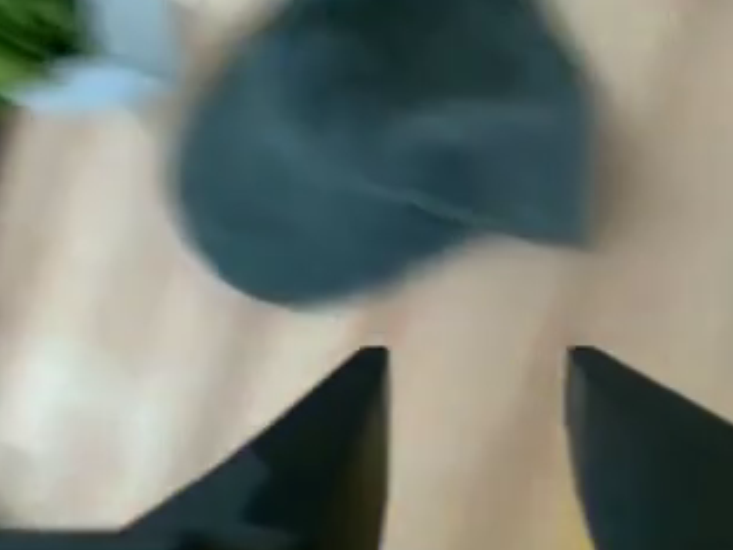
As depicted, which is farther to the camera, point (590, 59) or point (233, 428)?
point (233, 428)

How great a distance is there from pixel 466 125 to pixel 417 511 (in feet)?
0.589

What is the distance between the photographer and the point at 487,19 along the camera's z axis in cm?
33.3

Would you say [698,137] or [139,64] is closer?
[698,137]

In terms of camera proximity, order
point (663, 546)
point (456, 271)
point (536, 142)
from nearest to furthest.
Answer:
point (663, 546), point (536, 142), point (456, 271)

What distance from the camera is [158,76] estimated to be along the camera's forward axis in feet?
1.336

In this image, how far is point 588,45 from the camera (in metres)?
0.315

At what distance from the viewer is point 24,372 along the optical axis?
502 millimetres

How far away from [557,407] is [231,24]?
268mm

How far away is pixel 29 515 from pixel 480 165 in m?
0.381

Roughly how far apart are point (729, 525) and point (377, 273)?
30.1cm

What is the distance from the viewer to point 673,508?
71mm

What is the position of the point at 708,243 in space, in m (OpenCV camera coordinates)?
(0.135, -0.012, 0.290)

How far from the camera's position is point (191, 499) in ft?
0.221

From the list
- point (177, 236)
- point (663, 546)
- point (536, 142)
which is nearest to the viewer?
point (663, 546)

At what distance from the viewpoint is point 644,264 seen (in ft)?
0.995

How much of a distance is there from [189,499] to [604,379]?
0.050 meters

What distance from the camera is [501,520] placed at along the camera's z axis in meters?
0.334

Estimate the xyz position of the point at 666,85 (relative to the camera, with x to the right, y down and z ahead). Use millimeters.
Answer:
(122, -77, 298)

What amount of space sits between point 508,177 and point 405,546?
181 millimetres

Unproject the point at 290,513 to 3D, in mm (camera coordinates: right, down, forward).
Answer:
(-6, 19, 63)

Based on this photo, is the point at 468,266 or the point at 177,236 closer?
the point at 468,266

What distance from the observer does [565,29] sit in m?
0.320
